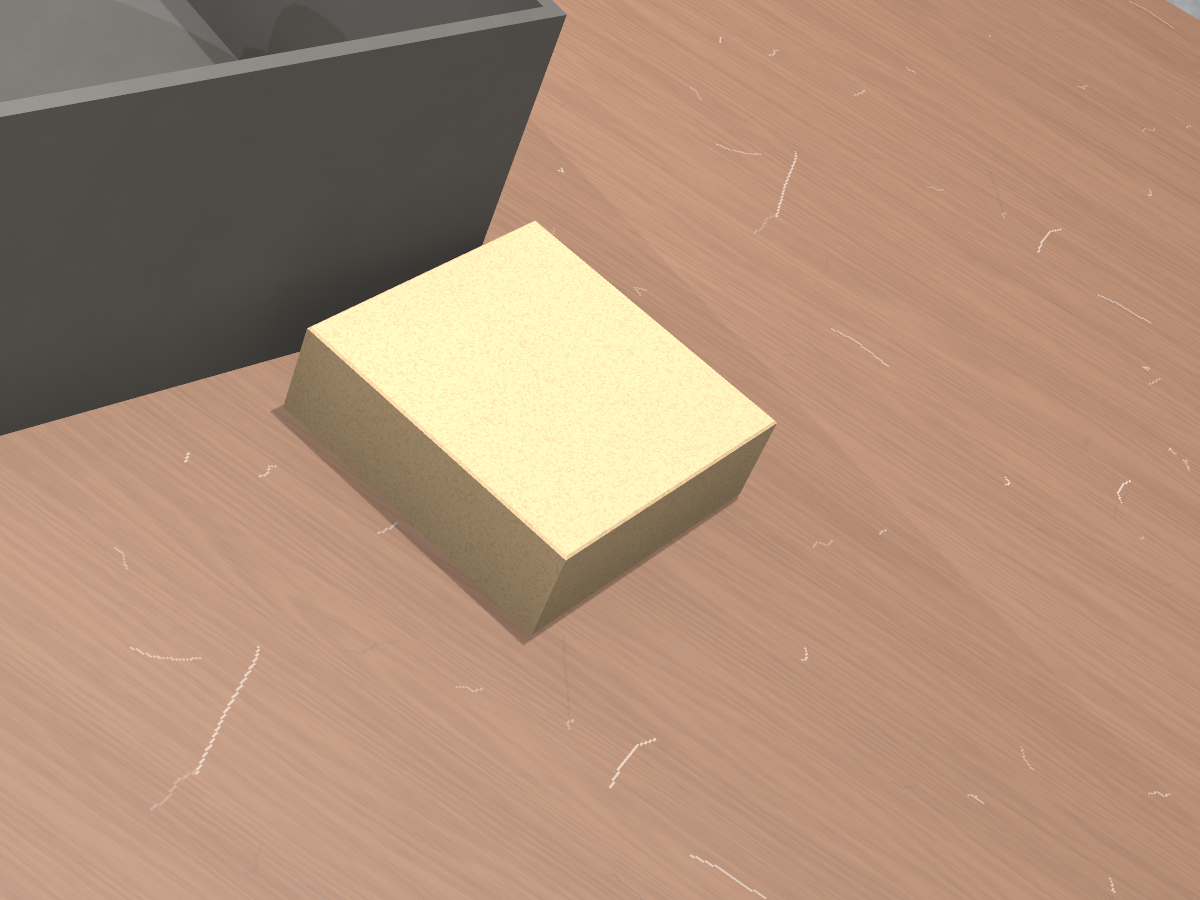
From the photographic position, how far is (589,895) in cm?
57.1

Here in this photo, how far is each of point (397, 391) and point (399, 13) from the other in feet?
0.46

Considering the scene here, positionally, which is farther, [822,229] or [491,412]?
[822,229]

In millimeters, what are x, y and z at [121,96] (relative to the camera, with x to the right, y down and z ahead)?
(-122, -90, 550)

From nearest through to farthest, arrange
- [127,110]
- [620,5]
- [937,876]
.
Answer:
[127,110] → [937,876] → [620,5]

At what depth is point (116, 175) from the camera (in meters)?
0.57

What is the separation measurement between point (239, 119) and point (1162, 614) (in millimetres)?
352

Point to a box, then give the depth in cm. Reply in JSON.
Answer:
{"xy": [527, 420], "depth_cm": 64.1}

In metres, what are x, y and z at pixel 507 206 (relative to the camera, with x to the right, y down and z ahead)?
(-0.033, -0.087, 0.770)

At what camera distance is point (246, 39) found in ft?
2.52

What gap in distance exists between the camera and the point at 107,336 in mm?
617

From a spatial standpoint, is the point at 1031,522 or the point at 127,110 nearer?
the point at 127,110

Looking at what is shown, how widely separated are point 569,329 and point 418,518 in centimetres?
8.2

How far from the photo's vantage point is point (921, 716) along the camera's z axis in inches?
25.86

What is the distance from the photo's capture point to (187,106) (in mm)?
568

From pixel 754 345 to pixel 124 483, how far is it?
9.48 inches

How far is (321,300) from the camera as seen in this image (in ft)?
2.20

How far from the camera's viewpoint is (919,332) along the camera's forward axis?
2.610 feet
